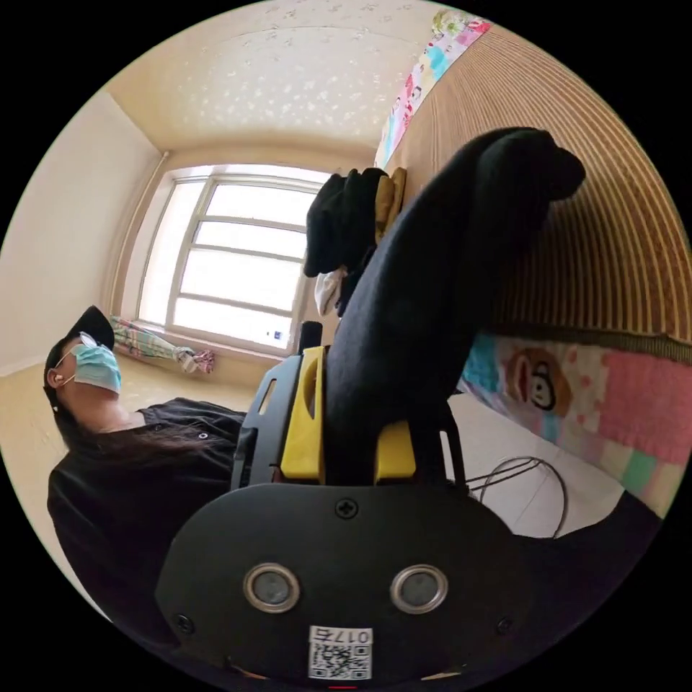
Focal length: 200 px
measured depth of pixel (x=193, y=268): 5.4 feet
measured depth of pixel (x=213, y=235): 5.3 feet
measured depth of pixel (x=282, y=184): 5.2 feet
measured depth of pixel (x=228, y=365): 5.7 feet
measured depth of pixel (x=354, y=244): 1.8 feet
measured depth of pixel (x=197, y=277): 5.5 feet
pixel (x=224, y=211) depth value: 5.2 feet
